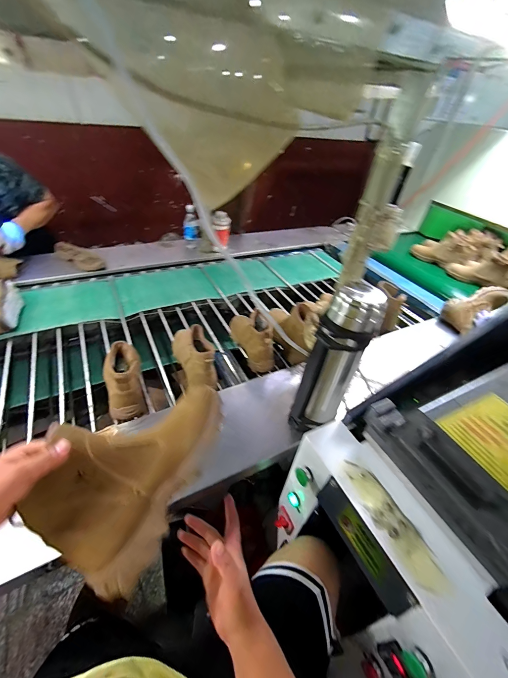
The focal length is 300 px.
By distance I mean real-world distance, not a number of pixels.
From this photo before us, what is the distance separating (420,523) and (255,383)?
52.8 centimetres

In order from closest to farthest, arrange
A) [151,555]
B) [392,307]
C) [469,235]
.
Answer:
[151,555] < [392,307] < [469,235]

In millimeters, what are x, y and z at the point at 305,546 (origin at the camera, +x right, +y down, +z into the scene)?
(115, 461, 656)

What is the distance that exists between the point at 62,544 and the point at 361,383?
2.636 ft

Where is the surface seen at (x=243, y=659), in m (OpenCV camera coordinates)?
(-0.012, 0.361, 0.333)

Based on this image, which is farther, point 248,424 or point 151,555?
point 248,424

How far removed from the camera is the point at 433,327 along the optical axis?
1.24 m

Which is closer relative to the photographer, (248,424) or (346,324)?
(346,324)

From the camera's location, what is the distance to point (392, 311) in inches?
44.34

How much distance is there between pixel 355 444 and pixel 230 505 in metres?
0.29

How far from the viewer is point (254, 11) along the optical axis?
321 mm

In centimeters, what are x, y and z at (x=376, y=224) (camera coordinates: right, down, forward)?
(26.1, -24.4, 63.0)

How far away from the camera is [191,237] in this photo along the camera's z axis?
1.48 meters

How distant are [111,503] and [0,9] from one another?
46.81 inches

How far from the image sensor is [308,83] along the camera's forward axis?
397 mm

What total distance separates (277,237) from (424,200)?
106.3 cm

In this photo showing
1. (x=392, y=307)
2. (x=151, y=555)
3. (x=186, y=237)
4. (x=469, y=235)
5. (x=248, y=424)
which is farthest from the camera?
(x=469, y=235)

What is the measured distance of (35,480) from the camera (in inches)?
12.45

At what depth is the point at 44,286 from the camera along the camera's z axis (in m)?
1.21

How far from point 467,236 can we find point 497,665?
1.90 m

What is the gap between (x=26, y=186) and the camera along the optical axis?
4.043ft

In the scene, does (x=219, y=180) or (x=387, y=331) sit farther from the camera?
(x=387, y=331)

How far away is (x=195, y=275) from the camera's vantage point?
1.43 metres
